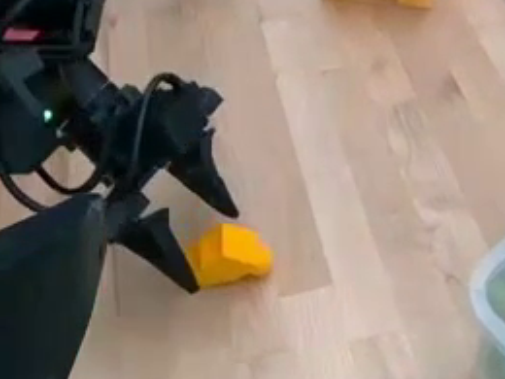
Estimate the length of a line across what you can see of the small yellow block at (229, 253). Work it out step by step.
Real size ~ 5.2 cm
Edge pixels: (223, 223), (236, 280)
Size in pixels = sqrt((236 - 223)**2 + (280 - 223)**2) = 58 px
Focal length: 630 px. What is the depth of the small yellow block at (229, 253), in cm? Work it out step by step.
Depth = focal length * real size / size in pixels = 630 * 5.2 / 58 = 56.5 cm
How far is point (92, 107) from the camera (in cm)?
44.9
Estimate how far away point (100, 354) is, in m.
0.525
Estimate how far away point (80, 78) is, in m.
0.449
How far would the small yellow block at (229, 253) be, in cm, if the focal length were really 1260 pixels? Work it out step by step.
Depth = focal length * real size / size in pixels = 1260 * 5.2 / 58 = 113.0 cm
